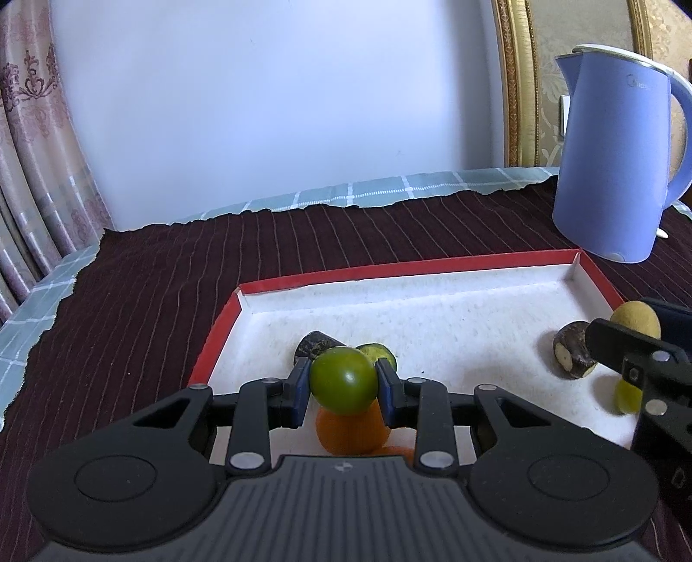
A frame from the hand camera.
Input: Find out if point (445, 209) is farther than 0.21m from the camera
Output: Yes
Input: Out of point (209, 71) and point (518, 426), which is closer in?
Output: point (518, 426)
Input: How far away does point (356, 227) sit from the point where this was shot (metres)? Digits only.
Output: 0.390
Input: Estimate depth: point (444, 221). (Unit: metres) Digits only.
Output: 0.371
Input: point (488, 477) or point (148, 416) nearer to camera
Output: point (488, 477)
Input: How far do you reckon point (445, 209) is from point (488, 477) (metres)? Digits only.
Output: 0.386
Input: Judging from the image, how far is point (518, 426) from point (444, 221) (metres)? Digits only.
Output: 0.325
